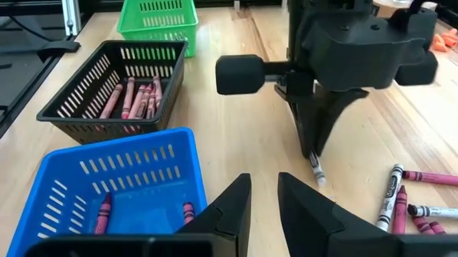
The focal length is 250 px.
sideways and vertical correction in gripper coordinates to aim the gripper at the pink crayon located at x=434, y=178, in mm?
Right 172 mm, down 62 mm
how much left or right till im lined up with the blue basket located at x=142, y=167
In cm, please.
Left 9.9 cm
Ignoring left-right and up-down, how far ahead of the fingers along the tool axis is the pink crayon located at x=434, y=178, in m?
0.112 m
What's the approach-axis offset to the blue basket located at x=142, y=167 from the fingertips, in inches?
3.8 in
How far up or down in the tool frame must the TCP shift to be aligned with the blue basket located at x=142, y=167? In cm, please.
Down 4.2 cm
